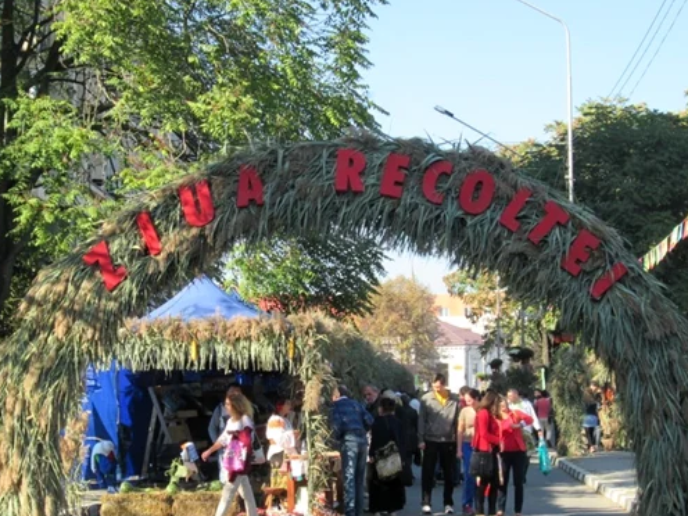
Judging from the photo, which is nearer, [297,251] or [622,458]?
[297,251]

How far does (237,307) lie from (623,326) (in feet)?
30.8

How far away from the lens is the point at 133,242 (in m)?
11.5

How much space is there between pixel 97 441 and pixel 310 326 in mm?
5016

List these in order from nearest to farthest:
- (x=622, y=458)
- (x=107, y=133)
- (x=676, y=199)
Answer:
(x=107, y=133)
(x=622, y=458)
(x=676, y=199)

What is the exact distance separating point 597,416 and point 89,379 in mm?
18207

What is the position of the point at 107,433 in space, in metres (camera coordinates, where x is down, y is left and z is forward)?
(3.02, 4.06, 20.28)

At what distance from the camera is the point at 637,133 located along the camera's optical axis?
126ft

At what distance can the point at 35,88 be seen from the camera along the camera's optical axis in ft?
85.3

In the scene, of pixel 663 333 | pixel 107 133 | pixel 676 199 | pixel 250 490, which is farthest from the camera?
pixel 676 199

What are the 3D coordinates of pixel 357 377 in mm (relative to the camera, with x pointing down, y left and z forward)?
(2089, -229, 20720)

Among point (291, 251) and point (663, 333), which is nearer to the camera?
point (663, 333)

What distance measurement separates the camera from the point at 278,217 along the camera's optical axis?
11408 millimetres

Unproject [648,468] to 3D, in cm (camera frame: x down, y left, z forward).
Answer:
(192, -278, 1097)

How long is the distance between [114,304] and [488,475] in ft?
22.3

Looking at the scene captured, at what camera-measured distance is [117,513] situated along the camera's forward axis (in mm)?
16012

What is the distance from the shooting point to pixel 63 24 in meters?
21.8

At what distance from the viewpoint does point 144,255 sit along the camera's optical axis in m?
11.5

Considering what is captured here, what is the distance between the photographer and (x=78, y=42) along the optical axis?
2163 cm

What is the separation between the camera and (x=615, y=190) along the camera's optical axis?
37.8 meters

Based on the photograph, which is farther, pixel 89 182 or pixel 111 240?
pixel 89 182

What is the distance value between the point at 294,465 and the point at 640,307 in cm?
671

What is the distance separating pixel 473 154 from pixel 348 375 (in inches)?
338
